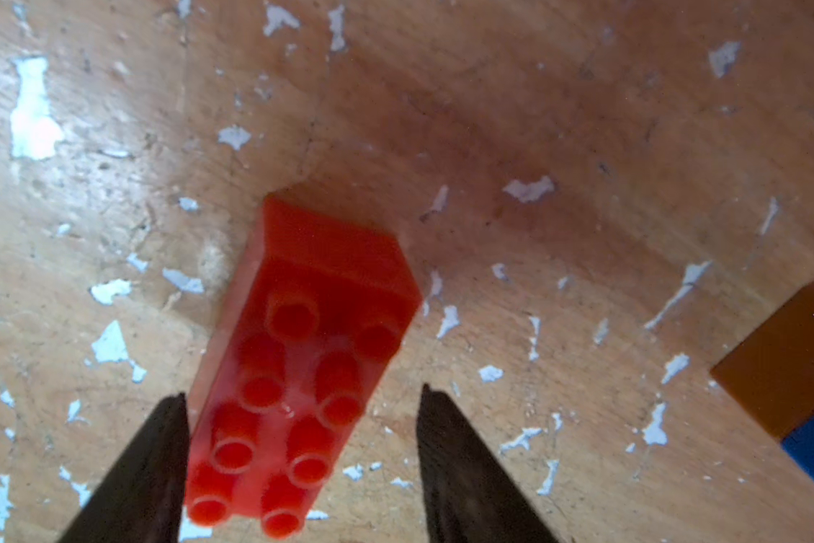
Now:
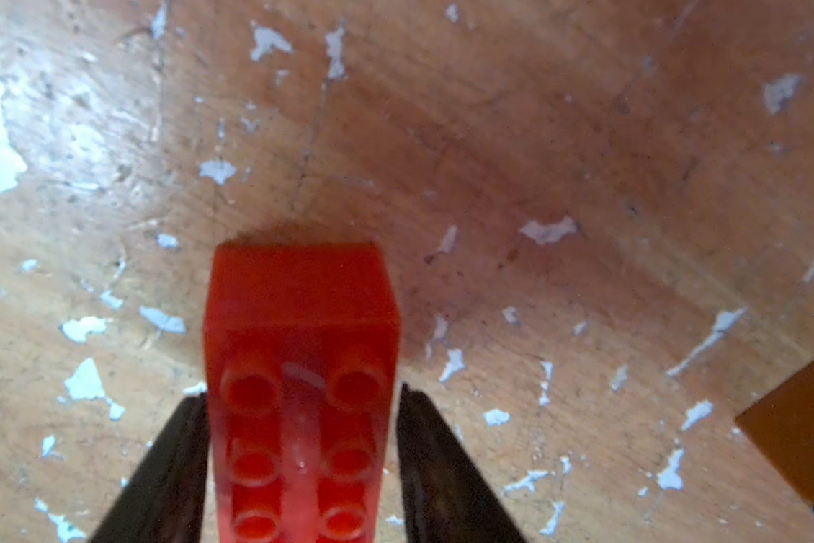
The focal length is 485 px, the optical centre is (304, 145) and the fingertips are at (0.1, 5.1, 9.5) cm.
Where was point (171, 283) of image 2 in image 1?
[191, 245]
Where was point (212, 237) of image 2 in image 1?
[229, 200]
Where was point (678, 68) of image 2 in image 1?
[634, 38]
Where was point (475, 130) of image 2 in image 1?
[460, 96]
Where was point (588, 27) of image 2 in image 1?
[553, 2]
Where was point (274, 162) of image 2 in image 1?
[284, 128]
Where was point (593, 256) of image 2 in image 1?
[571, 213]
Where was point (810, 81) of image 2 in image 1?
[747, 47]
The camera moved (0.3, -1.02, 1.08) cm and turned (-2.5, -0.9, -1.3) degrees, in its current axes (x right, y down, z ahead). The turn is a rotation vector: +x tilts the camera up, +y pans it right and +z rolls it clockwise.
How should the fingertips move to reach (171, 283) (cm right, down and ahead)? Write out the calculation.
In image 1: (191, 245)
Lens distortion: small
Without the rotation = (191, 245) rotated by (2.5, 0.9, 1.3) degrees = (198, 220)
Disparity in y = 220 - 283 = -63 px
Pixels from centre = 220 - 145 = 75 px
Depth = (focal length * move down - pixels from centre * move ahead) / disparity = (485 * (-1.02) - 75 * 1.08) / (-63) = (-494.7 - 81) / (-63) = -575.7 / (-63) = 9.1 cm
Right of the camera ≈ -2.5 cm
Down from the camera ≈ 2.4 cm
From the fingertips = (right, down, depth) - fingertips = (-2.5, 2.4, 9.1) - (0.1, 5.1, 9.5) = (-2.6, -2.7, -0.4) cm
Is that point where the fingertips would close? no
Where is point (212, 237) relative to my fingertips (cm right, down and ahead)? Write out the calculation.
In image 1: (229, 200)
Lens distortion: small
Without the rotation = (229, 200) rotated by (2.5, 0.9, 1.3) degrees = (236, 177)
Disparity in y = 177 - 237 = -60 px
Pixels from centre = 177 - 145 = 32 px
Depth = (focal length * move down - pixels from centre * move ahead) / disparity = (485 * (-1.02) - 32 * 1.08) / (-60) = (-494.7 - 34.56) / (-60) = -529.26 / (-60) = 8.8 cm
Right of the camera = (x - centre x) * depth / focal length = (212 - 304) * 8.8 / 485 = -1.7 cm
Down from the camera = (y - centre y) * depth / focal length = (237 - 145) * 8.8 / 485 = 1.7 cm
From the fingertips = (right, down, depth) - fingertips = (-1.7, 1.7, 8.8) - (0.1, 5.1, 9.5) = (-1.8, -3.4, -0.7) cm
Is that point where the fingertips would close? no
